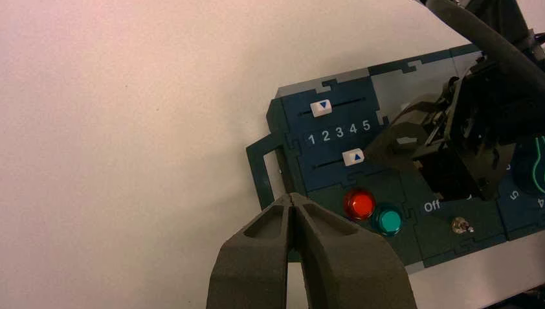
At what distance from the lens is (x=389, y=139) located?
9.40 inches

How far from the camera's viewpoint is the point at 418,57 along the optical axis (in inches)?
12.01

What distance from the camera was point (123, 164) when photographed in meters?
0.347

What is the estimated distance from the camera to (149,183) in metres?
0.348

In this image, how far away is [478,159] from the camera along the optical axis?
0.166m

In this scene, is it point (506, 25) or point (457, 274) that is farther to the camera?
point (457, 274)

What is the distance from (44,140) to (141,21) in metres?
0.191

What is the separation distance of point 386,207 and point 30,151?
42.0cm

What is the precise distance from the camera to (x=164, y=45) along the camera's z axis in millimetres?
363

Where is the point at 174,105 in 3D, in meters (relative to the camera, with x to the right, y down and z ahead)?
(-0.126, -0.062, 0.359)

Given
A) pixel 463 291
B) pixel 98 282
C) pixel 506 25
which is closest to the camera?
pixel 506 25

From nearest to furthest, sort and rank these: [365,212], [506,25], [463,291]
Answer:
[506,25]
[365,212]
[463,291]

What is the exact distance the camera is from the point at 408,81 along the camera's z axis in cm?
30.2

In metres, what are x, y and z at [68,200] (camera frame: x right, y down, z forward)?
(-0.249, 0.056, 0.337)

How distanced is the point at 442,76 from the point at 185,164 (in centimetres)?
31.7

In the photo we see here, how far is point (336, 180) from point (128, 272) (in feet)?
0.892

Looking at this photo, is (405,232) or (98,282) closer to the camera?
(405,232)

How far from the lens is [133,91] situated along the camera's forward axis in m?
0.355

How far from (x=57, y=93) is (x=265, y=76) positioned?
26.2 cm

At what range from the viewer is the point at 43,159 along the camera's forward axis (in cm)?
33.8

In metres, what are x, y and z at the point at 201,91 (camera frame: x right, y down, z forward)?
(-0.092, -0.082, 0.363)

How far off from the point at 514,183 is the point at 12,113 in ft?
1.935
